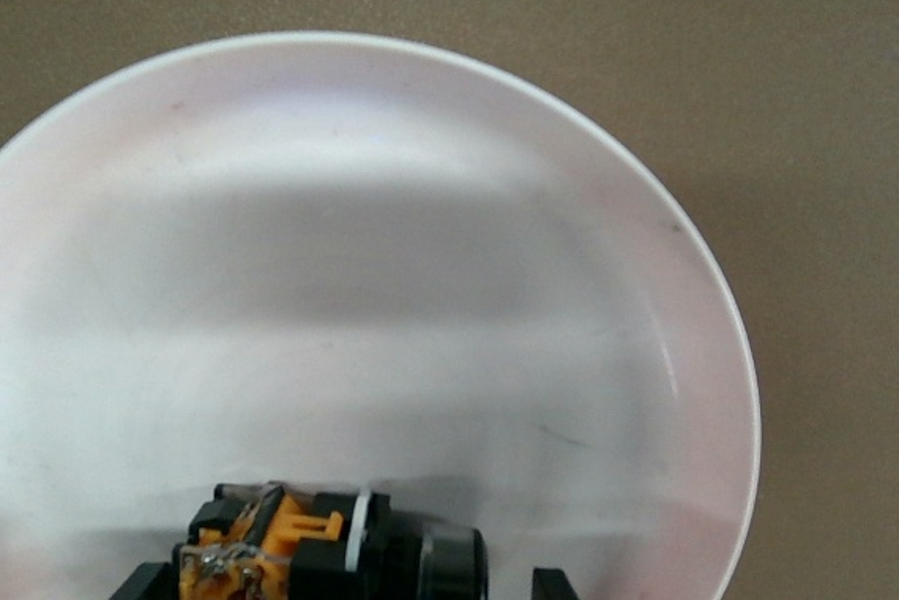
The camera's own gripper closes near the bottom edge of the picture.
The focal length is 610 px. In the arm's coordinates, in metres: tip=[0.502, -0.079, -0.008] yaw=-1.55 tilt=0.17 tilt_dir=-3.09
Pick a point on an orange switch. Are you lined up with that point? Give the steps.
Orange switch: at (306, 586)
Spot straight below the gripper: (357, 581)
Error right in the picture: about -0.009 m
Error up in the picture: about 0.022 m
Picture right, in the arm's axes = (cos(yaw), sin(yaw)) = (cos(-1.55), sin(-1.55)) = (0.021, -1.000)
Picture up, in the arm's axes = (-sin(yaw), cos(yaw)) = (1.000, 0.021)
Move = error right * picture right + error up * picture up = -0.009 * (0.021, -1.000) + 0.022 * (1.000, 0.021) = (0.022, 0.009) m
New position = tip + move = (0.502, -0.079) + (0.022, 0.009) = (0.524, -0.070) m
Length of the move = sqrt(0.022^2 + 0.009^2) = 0.024 m
Lined up (within 0.02 m)? 0.024 >= 0.02, so no
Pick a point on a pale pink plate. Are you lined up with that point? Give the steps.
Pale pink plate: at (361, 215)
Spot straight below the gripper: (357, 581)
Error right in the picture: about 0.005 m
Error up in the picture: about 0.096 m
Picture right, in the arm's axes = (cos(yaw), sin(yaw)) = (cos(-1.55), sin(-1.55)) = (0.021, -1.000)
Picture up, in the arm's axes = (-sin(yaw), cos(yaw)) = (1.000, 0.021)
Move = error right * picture right + error up * picture up = 0.005 * (0.021, -1.000) + 0.096 * (1.000, 0.021) = (0.096, -0.003) m
New position = tip + move = (0.502, -0.079) + (0.096, -0.003) = (0.598, -0.082) m
Length of the move = sqrt(0.096^2 + (-0.003)^2) = 0.096 m
Lined up (within 0.02 m)? 0.096 >= 0.02, so no
